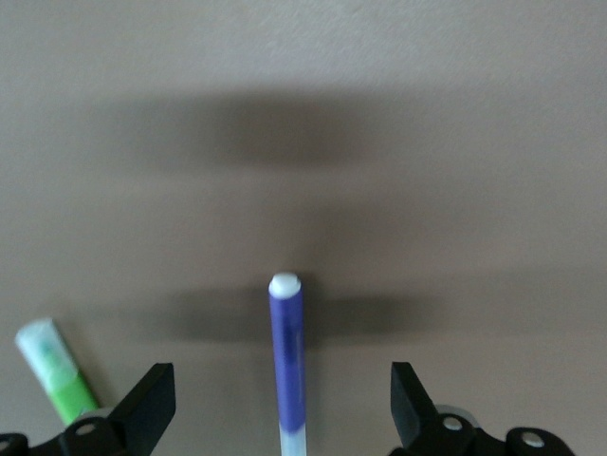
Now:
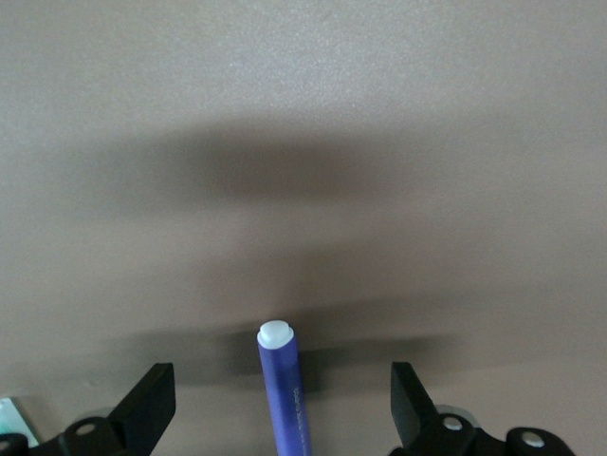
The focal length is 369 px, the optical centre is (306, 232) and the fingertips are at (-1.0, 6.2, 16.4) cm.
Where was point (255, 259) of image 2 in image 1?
[271, 217]
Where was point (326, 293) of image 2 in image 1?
[332, 250]
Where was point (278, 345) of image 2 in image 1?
[286, 296]
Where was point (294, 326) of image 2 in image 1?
[302, 277]
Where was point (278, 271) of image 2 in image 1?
[291, 228]
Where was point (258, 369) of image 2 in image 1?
[266, 315]
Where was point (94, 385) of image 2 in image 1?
[123, 321]
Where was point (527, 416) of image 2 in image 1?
[506, 382]
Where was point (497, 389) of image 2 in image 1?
[476, 353]
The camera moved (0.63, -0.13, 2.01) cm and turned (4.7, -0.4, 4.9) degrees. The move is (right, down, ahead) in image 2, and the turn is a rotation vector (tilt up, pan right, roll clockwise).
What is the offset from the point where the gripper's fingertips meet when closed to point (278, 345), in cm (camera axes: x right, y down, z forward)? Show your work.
In image 1: (286, 296)
Lens distortion: small
With the camera's turn undone = (286, 296) rotated by (-4.7, 0.4, -4.9) degrees = (295, 329)
Shift in x = 295 − 278 = 17 px
Pixels from centre = 295 − 306 = -11 px
Depth = (focal length × move right − pixels from centre × move ahead) / shift = (369 × 0.63 − (-11) × 2.01) / 17 = (232.47 − (-22.11)) / 17 = 254.58 / 17 = 15.0 cm
Right of the camera = (x − centre x) × depth / focal length = (278 − 306) × 15.0 / 369 = -1.1 cm
Down from the camera = (y − centre y) × depth / focal length = (345 − 232) × 15.0 / 369 = 4.6 cm
From the fingertips = (right, down, depth) − fingertips = (-1.1, 4.6, 15.0) − (-1.0, 6.2, 16.4) = (-0.1, -1.6, -1.4) cm
Between the fingers? maybe
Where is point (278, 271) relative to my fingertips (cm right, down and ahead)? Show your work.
In image 1: (291, 228)
Lens distortion: small
With the camera's turn undone = (291, 228) rotated by (-4.7, 0.4, -4.9) degrees = (295, 259)
Shift in x = 295 − 278 = 17 px
Pixels from centre = 295 − 306 = -11 px
Depth = (focal length × move right − pixels from centre × move ahead) / shift = (369 × 0.63 − (-11) × 2.01) / 17 = (232.47 − (-22.11)) / 17 = 254.58 / 17 = 15.0 cm
Right of the camera = (x − centre x) × depth / focal length = (278 − 306) × 15.0 / 369 = -1.1 cm
Down from the camera = (y − centre y) × depth / focal length = (271 − 232) × 15.0 / 369 = 1.6 cm
From the fingertips = (right, down, depth) − fingertips = (-1.1, 1.6, 15.0) − (-1.0, 6.2, 16.4) = (-0.1, -4.6, -1.4) cm
Between the fingers? no
